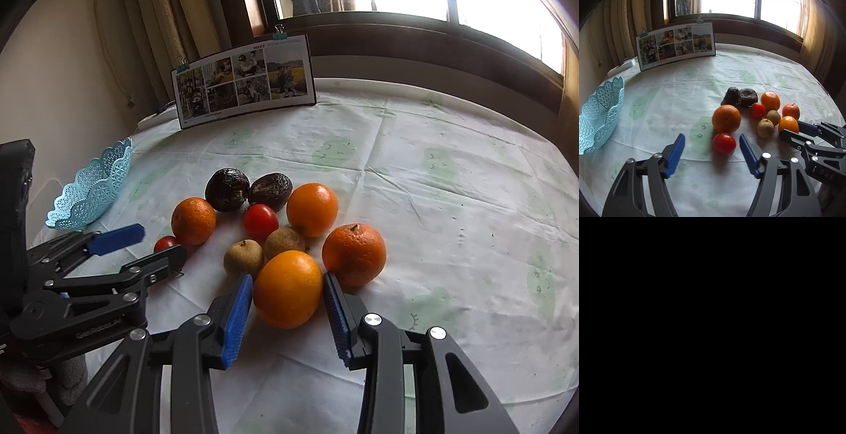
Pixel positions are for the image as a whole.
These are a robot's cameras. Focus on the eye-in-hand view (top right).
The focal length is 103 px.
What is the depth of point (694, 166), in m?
0.113
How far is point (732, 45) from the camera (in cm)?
40.1
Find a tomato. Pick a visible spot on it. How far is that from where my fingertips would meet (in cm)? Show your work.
Where the fingertips would meet: pixel (711, 135), depth ≈ 13.1 cm
Tomato: pixel (724, 144), depth ≈ 11.1 cm
Forward = object depth - fingertip depth = 11.1 - 13.1 = -2.0 cm
Right of the fingertips ≈ 1.4 cm
Down from the fingertips ≈ 0.4 cm
Total distance = √(forward² + right² + down²) = √((-2.0)² + 1.4² + 0.4²) = 2.5 cm
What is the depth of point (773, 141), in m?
0.134
